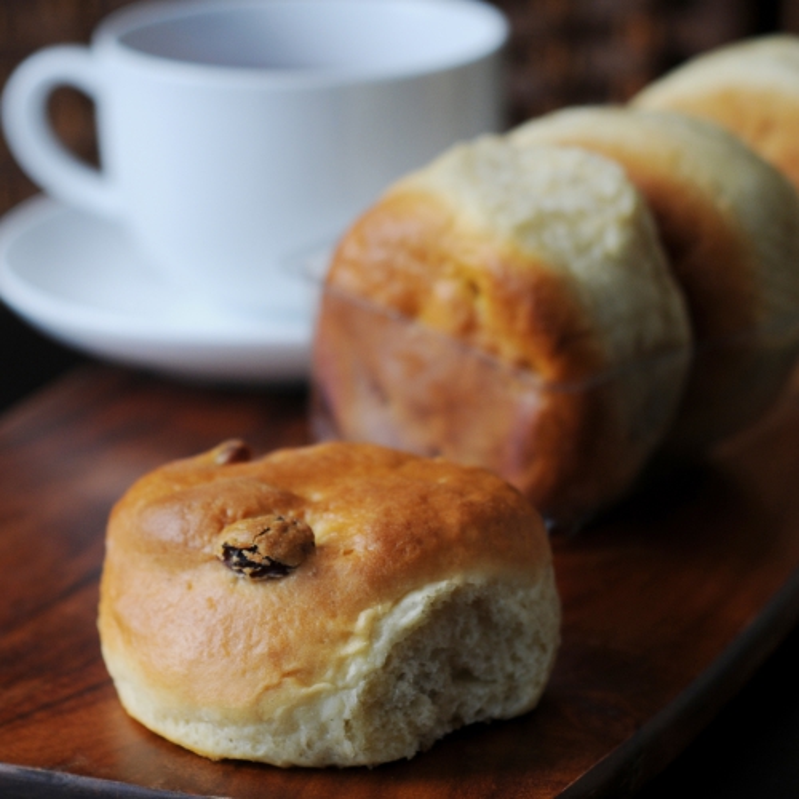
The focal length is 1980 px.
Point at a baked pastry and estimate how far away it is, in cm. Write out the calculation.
Position in the image: (323, 604)
Endpoints: (99, 608), (556, 601)
Apparent size = √((556 - 99)² + (608 - 601)²) = 457 px
Actual size ≈ 7.2 cm
Depth = focal length × actual size / apparent size = 1980 × 7.2 / 457 = 31.2 cm
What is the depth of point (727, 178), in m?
0.394
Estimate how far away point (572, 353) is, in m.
0.370
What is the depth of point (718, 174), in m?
0.393
